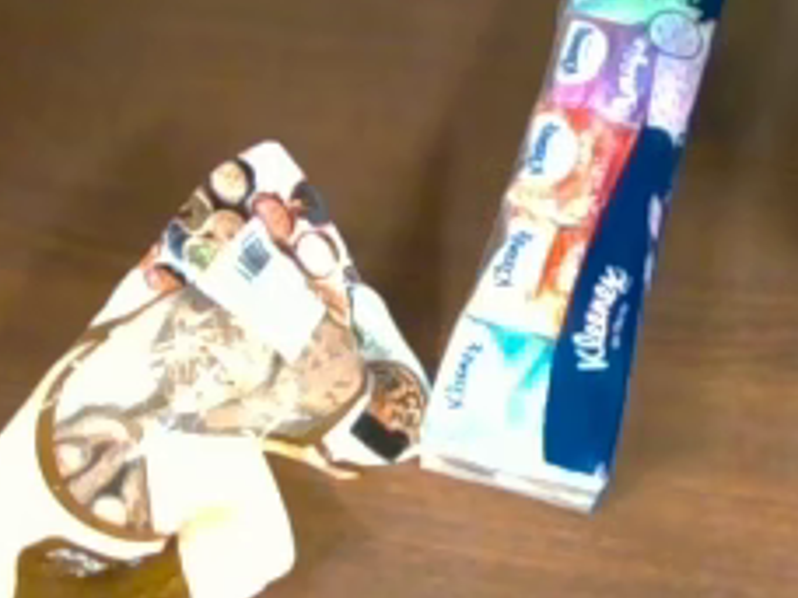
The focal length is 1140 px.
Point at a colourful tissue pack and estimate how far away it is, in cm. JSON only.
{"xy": [533, 372], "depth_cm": 44.0}
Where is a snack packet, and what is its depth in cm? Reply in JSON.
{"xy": [99, 540], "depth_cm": 42.3}
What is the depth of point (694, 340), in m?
0.51
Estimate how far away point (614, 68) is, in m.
0.51
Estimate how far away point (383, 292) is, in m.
0.52
